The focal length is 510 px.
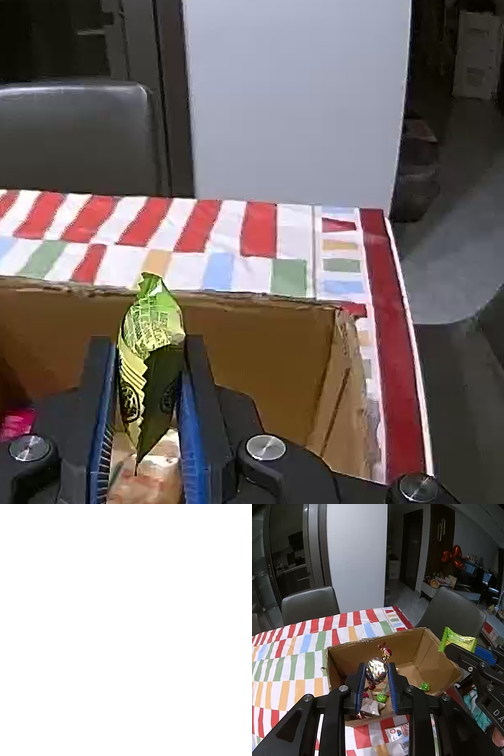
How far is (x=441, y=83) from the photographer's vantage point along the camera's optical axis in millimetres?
3325

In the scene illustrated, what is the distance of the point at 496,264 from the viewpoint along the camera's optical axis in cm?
175.0

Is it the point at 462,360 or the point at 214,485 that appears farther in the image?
the point at 462,360

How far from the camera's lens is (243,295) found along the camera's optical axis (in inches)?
10.71

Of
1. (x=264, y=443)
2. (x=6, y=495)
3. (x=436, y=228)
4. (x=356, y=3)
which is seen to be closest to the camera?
(x=6, y=495)

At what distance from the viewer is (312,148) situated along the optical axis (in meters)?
1.41

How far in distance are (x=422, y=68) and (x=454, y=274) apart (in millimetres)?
2348

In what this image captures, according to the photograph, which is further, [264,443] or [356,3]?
[356,3]

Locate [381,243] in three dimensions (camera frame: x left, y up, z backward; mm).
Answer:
(-150, 8, -577)

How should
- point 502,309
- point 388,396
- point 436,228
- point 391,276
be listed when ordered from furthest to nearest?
point 436,228
point 502,309
point 391,276
point 388,396

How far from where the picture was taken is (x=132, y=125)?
0.73 m

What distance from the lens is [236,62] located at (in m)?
1.28

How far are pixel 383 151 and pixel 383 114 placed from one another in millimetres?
112

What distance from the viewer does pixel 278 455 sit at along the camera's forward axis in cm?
8.3

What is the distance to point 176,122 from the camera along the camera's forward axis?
1.40 metres

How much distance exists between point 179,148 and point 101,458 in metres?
1.41

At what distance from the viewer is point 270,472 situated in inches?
3.09

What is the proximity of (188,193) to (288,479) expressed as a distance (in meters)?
1.48

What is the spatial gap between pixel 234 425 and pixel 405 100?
4.444 ft

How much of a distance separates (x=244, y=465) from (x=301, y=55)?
1.30 meters

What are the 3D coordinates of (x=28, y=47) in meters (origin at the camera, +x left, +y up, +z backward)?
(1.576, 1.487, -3.210)

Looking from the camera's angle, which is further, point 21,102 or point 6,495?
point 21,102

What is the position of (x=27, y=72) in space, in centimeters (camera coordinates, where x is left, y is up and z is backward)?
(162.5, 133.0, -331.6)
